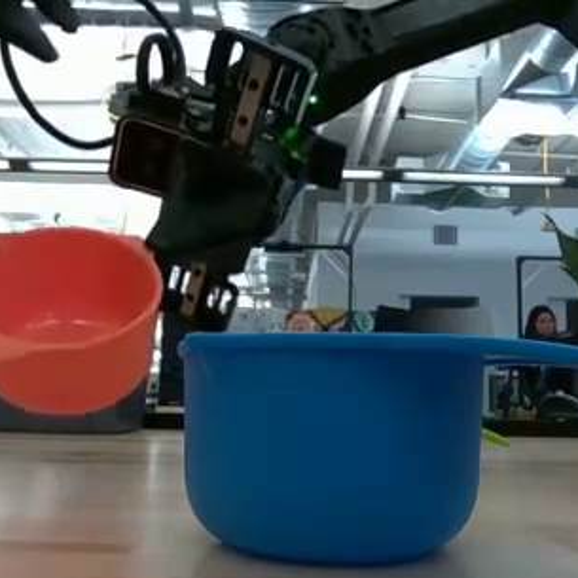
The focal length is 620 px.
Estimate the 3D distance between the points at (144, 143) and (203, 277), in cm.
8.9
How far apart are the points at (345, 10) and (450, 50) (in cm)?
8.3
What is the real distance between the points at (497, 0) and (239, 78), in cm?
20.4
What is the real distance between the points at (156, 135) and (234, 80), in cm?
6.2
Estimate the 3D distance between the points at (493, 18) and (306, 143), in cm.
15.4
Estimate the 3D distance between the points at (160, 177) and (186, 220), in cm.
9.8
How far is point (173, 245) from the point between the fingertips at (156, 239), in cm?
0.9
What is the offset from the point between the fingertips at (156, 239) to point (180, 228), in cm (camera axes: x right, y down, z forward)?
1.1, -0.6, 0.3
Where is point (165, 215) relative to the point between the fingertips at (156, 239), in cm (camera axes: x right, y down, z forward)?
0.3, -1.3, 0.6
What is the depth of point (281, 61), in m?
0.33
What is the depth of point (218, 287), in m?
0.41
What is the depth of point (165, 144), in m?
0.38
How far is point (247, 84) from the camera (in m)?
0.34
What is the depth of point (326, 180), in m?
0.47
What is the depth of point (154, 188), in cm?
39.1
